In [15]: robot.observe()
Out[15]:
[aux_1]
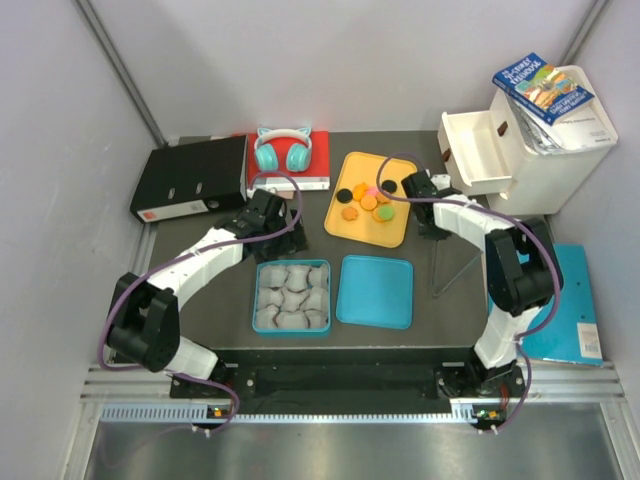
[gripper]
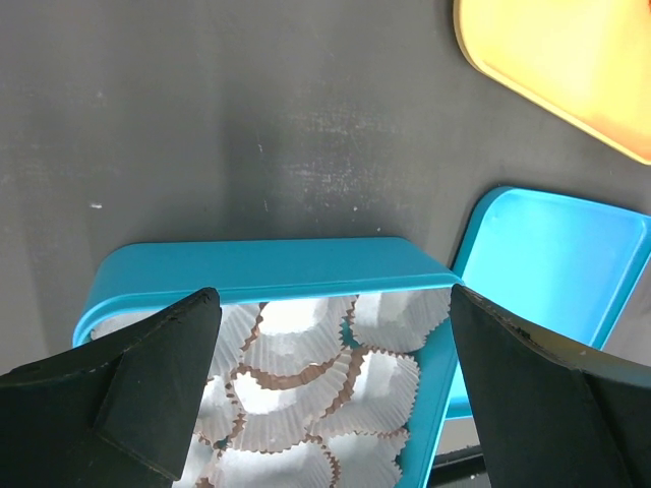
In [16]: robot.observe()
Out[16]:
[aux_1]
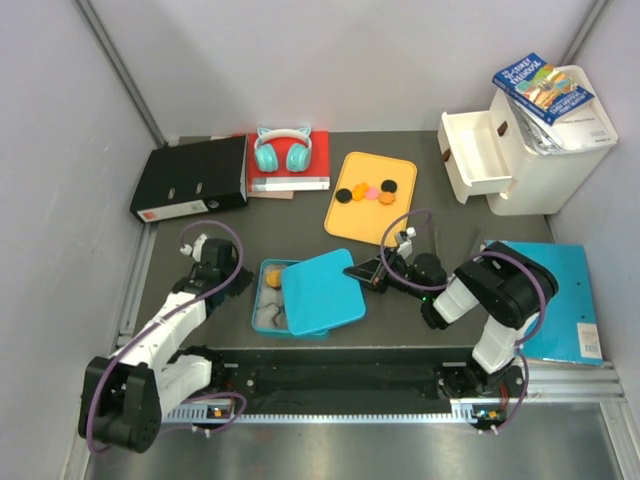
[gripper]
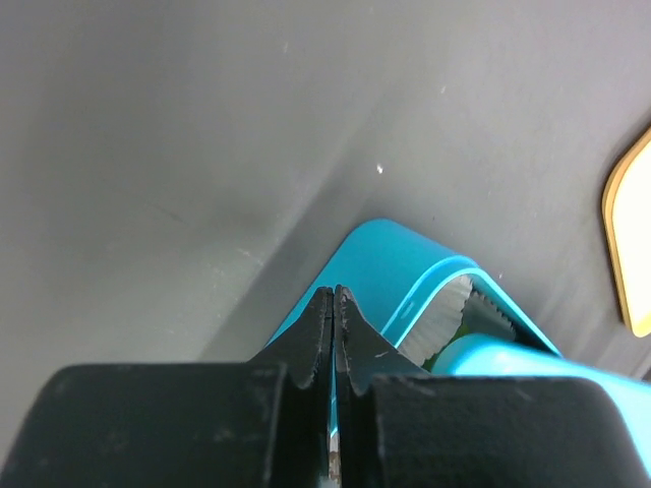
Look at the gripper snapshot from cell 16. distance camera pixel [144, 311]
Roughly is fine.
about 15 cm
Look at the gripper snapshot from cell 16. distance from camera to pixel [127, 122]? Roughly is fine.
about 13 cm
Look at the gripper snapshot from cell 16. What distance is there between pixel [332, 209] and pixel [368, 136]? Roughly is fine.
about 4 cm
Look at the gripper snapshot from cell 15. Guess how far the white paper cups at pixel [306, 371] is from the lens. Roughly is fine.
about 22 cm
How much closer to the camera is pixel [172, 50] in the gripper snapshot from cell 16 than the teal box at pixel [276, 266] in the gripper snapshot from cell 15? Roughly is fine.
5 cm
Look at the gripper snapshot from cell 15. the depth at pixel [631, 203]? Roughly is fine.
about 30 cm
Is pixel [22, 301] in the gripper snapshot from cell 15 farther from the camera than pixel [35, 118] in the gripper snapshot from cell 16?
yes
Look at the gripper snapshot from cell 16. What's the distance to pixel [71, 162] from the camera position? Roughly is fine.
about 13 cm
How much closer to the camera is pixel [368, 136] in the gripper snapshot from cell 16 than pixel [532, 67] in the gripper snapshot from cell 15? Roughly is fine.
5 cm
